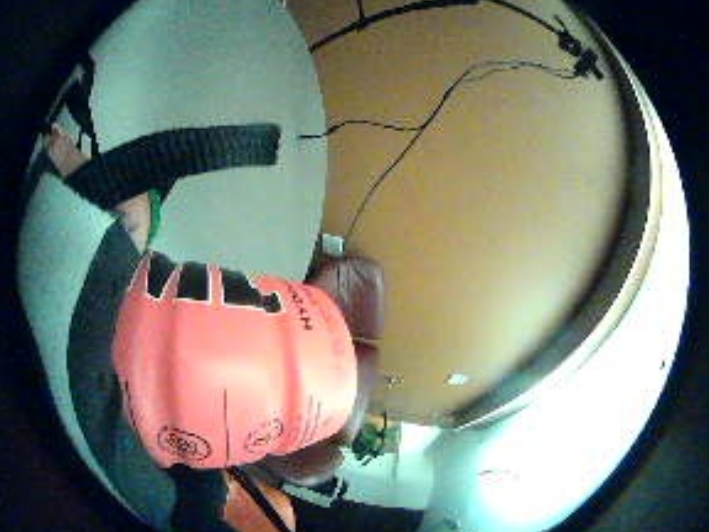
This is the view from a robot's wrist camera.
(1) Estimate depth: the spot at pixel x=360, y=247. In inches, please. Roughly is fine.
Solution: about 35 inches
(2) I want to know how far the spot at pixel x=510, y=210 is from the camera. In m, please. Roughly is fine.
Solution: about 0.63 meters
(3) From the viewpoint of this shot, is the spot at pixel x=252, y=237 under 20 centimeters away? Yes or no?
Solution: no
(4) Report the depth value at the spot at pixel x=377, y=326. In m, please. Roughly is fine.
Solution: about 0.96 meters
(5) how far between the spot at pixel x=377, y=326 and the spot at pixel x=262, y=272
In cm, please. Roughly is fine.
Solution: about 73 centimeters
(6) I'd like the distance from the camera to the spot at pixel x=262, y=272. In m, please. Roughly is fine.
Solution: about 0.39 meters
